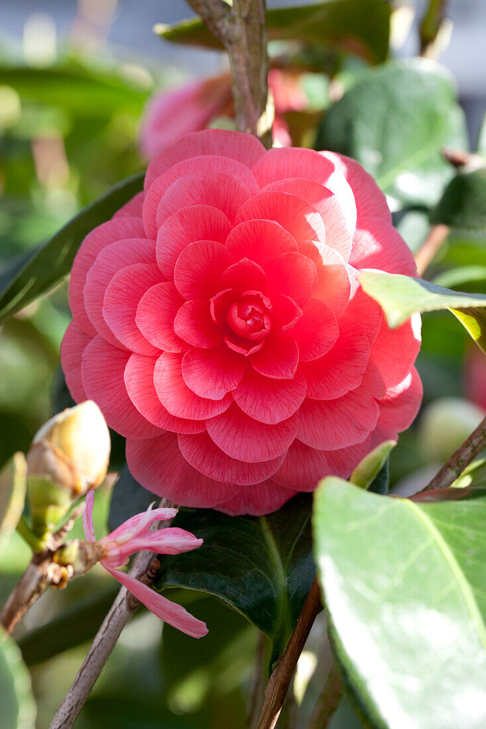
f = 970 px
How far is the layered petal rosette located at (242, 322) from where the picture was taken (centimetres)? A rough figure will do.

around 24 centimetres

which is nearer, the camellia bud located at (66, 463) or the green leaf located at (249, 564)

the camellia bud

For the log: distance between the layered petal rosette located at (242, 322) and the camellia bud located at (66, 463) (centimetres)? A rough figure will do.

around 6 centimetres

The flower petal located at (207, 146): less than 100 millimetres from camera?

no

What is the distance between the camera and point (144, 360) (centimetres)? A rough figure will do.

around 24 centimetres

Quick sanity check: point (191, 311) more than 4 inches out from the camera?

yes

